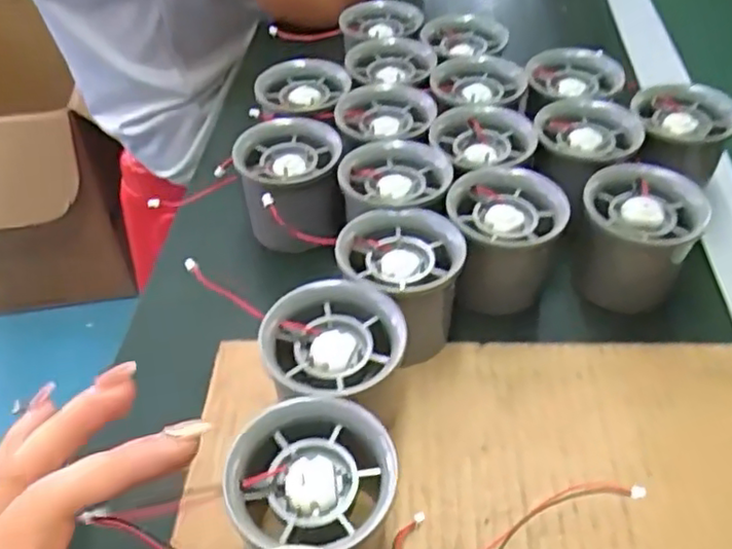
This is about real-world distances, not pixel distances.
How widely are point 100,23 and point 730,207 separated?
616 mm

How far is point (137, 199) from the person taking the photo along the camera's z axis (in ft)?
3.137

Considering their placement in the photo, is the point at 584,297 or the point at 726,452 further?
the point at 584,297

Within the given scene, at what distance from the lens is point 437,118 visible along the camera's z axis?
1.197 ft

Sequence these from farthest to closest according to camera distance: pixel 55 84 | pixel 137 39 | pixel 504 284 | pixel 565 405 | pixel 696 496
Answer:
pixel 55 84 > pixel 137 39 > pixel 504 284 > pixel 565 405 > pixel 696 496

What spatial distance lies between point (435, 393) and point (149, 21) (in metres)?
0.557

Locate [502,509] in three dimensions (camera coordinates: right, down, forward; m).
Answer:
(0.054, 0.093, 0.262)

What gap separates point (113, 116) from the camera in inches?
30.88

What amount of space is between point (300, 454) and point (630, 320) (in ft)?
0.626

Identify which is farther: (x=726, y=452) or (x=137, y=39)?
(x=137, y=39)

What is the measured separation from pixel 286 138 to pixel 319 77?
65 millimetres

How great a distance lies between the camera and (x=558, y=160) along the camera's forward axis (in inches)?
13.48

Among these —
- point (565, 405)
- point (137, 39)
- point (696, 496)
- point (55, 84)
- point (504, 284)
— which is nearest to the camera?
point (696, 496)

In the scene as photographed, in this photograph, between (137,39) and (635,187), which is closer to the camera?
(635,187)

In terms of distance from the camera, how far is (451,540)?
0.253 meters

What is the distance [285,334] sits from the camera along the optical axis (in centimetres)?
26.6

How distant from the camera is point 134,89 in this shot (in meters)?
0.740

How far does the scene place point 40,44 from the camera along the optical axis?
1.365m

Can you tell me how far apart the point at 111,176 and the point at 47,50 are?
0.498 meters

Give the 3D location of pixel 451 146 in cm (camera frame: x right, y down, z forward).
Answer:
(4.7, -7.0, 36.2)

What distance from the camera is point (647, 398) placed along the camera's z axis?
29.0cm

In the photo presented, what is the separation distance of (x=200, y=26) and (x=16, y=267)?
698 mm

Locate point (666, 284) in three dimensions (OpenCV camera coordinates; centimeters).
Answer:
(15.0, 0.5, 32.7)
